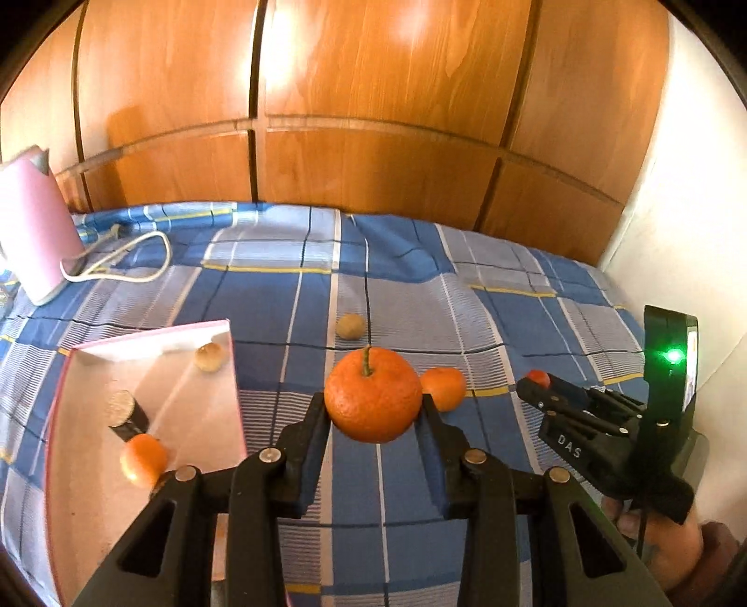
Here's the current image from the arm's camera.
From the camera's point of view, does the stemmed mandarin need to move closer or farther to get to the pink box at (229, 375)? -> farther
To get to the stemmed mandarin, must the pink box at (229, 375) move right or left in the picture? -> right
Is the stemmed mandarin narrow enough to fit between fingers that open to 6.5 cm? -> yes
